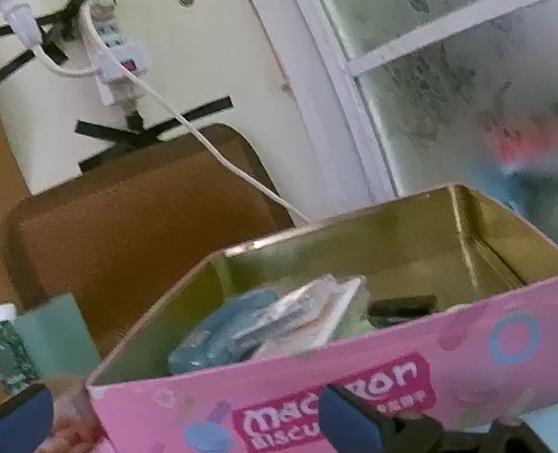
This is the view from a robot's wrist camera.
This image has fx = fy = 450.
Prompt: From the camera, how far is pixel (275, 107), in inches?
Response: It's roughly 26.4 inches from the lens.

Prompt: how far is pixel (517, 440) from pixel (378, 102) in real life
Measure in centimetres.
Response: Straight line: 58.4 centimetres.

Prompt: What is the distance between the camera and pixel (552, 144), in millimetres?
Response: 392 millimetres, roughly.

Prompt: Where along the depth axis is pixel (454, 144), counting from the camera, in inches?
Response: It's about 20.3 inches away.

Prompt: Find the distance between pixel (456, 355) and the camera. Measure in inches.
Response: Somewhere near 7.8 inches.

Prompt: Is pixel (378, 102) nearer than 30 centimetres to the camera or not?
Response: no

